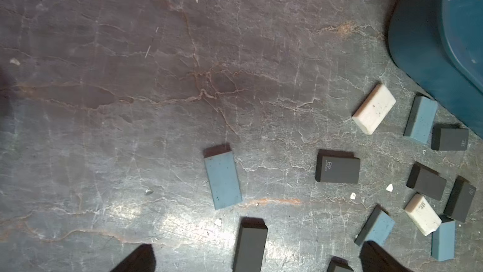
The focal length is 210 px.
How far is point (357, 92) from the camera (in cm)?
22.1
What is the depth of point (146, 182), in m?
0.18
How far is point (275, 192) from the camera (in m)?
0.21
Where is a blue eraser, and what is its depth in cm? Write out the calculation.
Pixel: (423, 110)
Endpoints: (409, 115), (432, 122)
Apparent span = √((432 − 409)² + (122 − 115)²) = 24 px
Actual span ≈ 2.8 cm
Distance from the camera = focal length × actual span ÷ apparent span = 210 × 2.8 ÷ 24 = 24.5 cm
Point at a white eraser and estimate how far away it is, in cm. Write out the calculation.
Pixel: (379, 102)
Endpoints: (359, 127), (389, 90)
Apparent span = √((389 − 359)² + (127 − 90)²) = 48 px
Actual span ≈ 4.7 cm
Distance from the camera = focal length × actual span ÷ apparent span = 210 × 4.7 ÷ 48 = 20.6 cm
